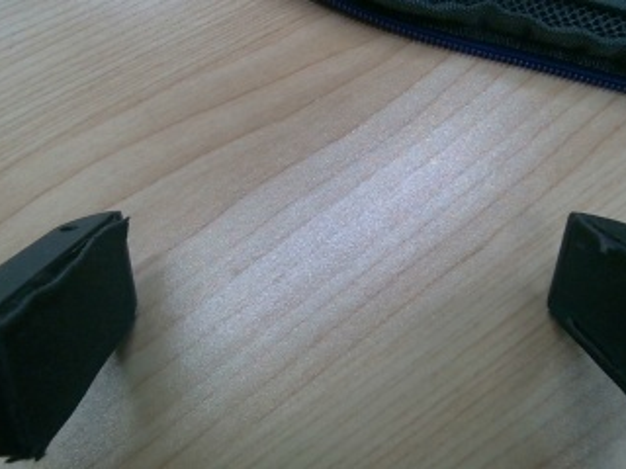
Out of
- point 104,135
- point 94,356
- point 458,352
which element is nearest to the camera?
point 94,356

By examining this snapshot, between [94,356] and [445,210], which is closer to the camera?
[94,356]

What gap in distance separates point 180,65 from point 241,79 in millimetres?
19

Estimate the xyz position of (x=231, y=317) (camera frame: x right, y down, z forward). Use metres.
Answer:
(-0.019, 0.019, 0.097)

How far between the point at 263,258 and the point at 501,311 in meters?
0.057

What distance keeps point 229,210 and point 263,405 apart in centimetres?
4.7

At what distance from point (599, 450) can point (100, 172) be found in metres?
0.133

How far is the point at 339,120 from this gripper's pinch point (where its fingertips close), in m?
0.034

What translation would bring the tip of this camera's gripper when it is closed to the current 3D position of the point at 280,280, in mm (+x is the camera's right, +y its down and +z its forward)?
(-18, 9, -11)

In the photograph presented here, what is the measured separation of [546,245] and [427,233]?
0.030m

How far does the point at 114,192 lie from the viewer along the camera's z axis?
10.9 cm

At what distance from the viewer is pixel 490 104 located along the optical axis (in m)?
0.120

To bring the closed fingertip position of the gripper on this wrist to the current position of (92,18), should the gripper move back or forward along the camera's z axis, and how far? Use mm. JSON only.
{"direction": "forward", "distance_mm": 20}

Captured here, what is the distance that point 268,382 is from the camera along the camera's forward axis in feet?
0.302

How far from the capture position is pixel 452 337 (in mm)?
96

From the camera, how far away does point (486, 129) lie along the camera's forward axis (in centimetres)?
11.7

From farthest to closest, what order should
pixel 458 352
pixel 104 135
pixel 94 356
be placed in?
pixel 104 135, pixel 458 352, pixel 94 356

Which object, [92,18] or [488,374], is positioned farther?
[92,18]

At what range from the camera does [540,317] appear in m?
0.098

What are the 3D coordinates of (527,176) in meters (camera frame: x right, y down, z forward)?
(0.057, -0.015, 0.111)

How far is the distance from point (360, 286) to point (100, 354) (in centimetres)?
5.6

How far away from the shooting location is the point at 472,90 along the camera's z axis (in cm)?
12.2

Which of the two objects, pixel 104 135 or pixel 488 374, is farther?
pixel 104 135

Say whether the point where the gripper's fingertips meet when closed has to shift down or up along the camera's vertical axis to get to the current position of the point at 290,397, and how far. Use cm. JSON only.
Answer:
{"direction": "down", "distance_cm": 3.3}

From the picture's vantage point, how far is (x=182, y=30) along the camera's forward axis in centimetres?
13.0

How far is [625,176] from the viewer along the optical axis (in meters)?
0.112

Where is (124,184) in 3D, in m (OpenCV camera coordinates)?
(-0.049, -0.013, 0.110)
